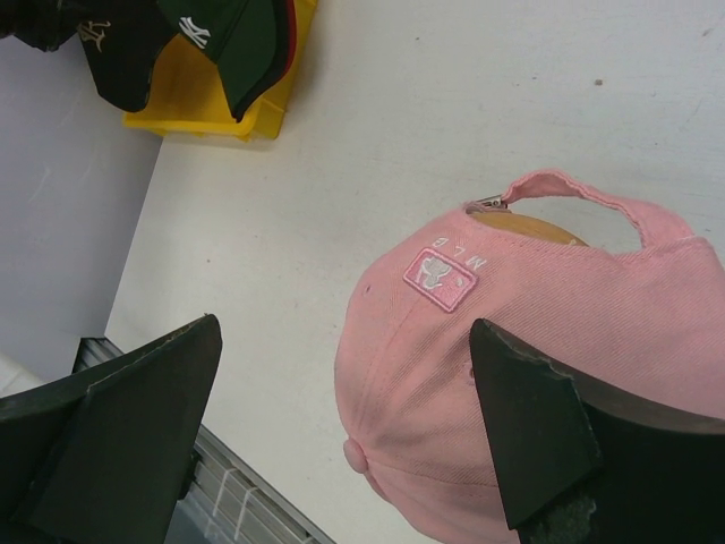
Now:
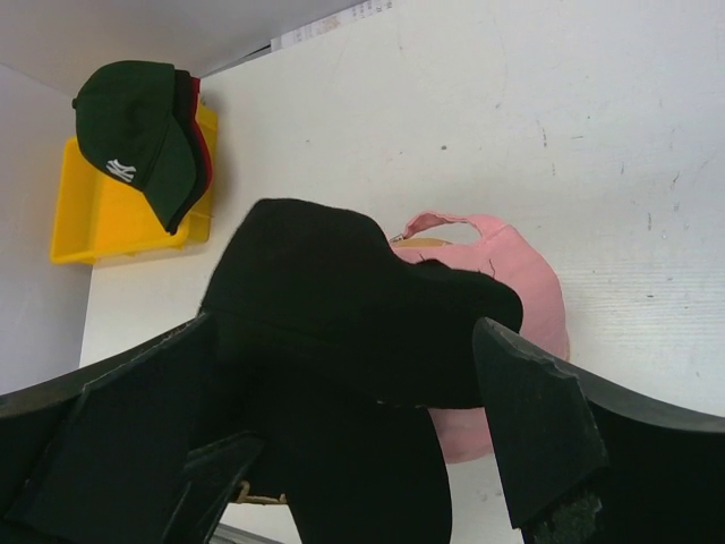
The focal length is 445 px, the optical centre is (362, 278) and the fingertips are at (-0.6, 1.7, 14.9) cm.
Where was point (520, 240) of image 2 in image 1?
[717, 272]
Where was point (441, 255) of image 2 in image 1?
[561, 264]
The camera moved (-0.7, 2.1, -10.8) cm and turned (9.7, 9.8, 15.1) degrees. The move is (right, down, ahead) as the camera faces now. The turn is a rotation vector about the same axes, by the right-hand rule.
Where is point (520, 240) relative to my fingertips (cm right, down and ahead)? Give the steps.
In image 1: (717, 272)
Lens distortion: small
Without the rotation = (717, 272) rotated by (-9.7, -9.8, -15.1) degrees = (603, 270)
Shift in x = 603 - 520 = 83 px
Pixels from centre = 603 - 362 = 241 px
Depth = (focal length · move right - pixels from centre · move ahead) / shift = (445 · (-0.7) - 241 · (-10.8)) / 83 = (-311.5 - (-2602.8)) / 83 = 2291.3 / 83 = 27.6 cm
Right of the camera = (x - centre x) · depth / focal length = (520 - 362) · 27.6 / 445 = 9.8 cm
Down from the camera = (y - centre y) · depth / focal length = (240 - 278) · 27.6 / 445 = -2.4 cm
Offset = (right, down, depth) - fingertips = (9.8, -2.4, 27.6) - (-0.6, 1.7, 14.9) = (10.4, -4.1, 12.7) cm
Would the fingertips close on that exact spot? no
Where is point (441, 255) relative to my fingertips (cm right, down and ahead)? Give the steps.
In image 1: (561, 264)
Lens distortion: small
Without the rotation = (561, 264) rotated by (-9.7, -9.8, -15.1) degrees = (476, 299)
Shift in y = 299 - 255 = 44 px
Pixels from centre = 299 - 278 = 21 px
Depth = (focal length · move down - pixels from centre · move ahead) / shift = (445 · 2.1 - 21 · (-10.8)) / 44 = (934.5 - (-226.8)) / 44 = 1161.3 / 44 = 26.4 cm
Right of the camera = (x - centre x) · depth / focal length = (441 - 362) · 26.4 / 445 = 4.7 cm
Down from the camera = (y - centre y) · depth / focal length = (255 - 278) · 26.4 / 445 = -1.4 cm
Offset = (right, down, depth) - fingertips = (4.7, -1.4, 26.4) - (-0.6, 1.7, 14.9) = (5.3, -3.1, 11.5) cm
Would the fingertips close on that exact spot? no
